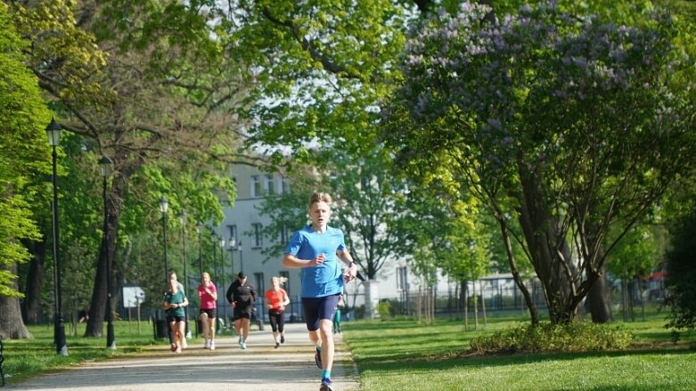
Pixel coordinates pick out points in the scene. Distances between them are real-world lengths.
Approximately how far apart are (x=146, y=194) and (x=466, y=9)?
22.3 m

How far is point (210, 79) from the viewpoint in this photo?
3944 cm

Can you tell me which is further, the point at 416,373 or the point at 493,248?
the point at 493,248

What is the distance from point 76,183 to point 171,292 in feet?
55.7

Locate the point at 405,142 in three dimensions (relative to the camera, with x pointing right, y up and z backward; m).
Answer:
(0.98, 0.92, -21.97)

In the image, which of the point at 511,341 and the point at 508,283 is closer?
the point at 511,341

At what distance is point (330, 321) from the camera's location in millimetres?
13234

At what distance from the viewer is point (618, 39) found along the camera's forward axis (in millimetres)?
19844

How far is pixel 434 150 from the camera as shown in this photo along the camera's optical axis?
21.8m

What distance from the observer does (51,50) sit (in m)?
27.1

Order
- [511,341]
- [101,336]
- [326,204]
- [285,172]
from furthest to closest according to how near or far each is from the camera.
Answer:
[101,336] → [285,172] → [511,341] → [326,204]

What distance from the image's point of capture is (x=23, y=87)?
24562mm

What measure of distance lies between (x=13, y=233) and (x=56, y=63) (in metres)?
5.54

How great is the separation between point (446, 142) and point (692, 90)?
13.4ft

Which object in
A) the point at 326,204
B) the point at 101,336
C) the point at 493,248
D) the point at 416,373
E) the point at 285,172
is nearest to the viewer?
the point at 326,204

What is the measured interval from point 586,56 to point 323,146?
1420 centimetres

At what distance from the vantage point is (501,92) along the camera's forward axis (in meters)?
20.4

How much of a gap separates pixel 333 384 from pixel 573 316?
7.92m

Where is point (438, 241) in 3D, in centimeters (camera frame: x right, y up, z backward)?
(532, -274, -7575)

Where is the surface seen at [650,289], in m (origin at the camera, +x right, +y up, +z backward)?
(17.41, -5.43, -73.69)

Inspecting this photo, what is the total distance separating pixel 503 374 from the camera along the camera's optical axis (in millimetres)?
16344

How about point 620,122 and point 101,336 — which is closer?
point 620,122

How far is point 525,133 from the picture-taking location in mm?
20578
